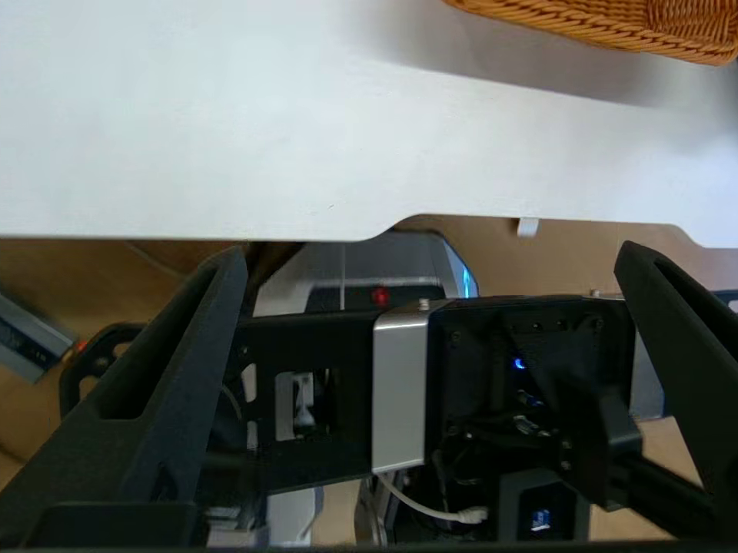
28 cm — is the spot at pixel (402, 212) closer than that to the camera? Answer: no
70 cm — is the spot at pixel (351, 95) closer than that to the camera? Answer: yes
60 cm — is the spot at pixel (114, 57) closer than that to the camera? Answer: yes
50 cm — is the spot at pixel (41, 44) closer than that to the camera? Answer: yes
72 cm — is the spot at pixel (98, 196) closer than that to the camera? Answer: yes
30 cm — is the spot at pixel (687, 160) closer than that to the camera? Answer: no
